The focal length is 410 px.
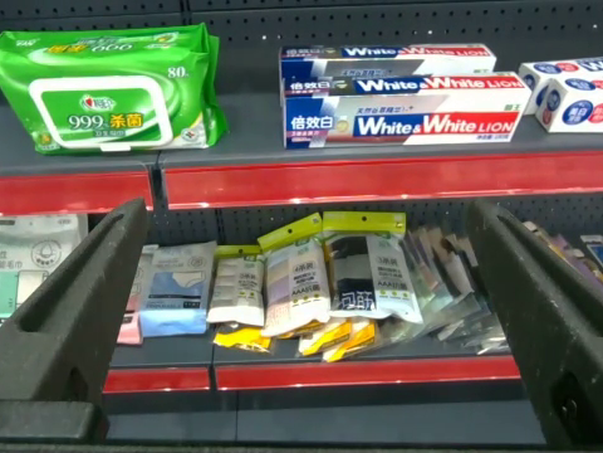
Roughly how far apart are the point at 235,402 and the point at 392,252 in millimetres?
539

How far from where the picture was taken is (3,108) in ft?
1.567

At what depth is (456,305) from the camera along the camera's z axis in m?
0.725

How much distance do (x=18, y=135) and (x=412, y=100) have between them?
42.1cm

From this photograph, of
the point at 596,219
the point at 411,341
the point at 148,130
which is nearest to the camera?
the point at 148,130

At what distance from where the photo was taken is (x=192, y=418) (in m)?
0.957

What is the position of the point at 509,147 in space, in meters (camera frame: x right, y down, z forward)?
(0.202, -0.077, 0.423)

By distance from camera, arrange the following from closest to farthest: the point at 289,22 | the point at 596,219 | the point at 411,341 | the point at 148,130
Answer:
the point at 148,130, the point at 289,22, the point at 411,341, the point at 596,219

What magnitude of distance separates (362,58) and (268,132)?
0.127m

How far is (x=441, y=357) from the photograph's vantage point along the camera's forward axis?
685mm

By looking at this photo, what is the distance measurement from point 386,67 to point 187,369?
557 mm

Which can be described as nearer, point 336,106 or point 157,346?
point 336,106

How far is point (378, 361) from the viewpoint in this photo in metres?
0.682

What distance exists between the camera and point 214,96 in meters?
0.410

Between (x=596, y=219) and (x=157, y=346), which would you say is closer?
(x=157, y=346)

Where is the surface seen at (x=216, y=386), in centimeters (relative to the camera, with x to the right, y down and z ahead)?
(-15.0, 27.8, 70.4)

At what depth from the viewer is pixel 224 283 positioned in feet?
2.485

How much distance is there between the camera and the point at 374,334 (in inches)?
26.56

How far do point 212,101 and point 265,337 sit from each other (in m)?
0.443

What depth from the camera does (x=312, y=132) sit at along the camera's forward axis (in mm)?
405

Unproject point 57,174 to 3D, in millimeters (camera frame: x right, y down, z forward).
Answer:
(-245, -52, 394)

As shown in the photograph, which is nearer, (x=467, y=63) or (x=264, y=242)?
(x=467, y=63)

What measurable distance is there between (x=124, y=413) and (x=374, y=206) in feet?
2.487
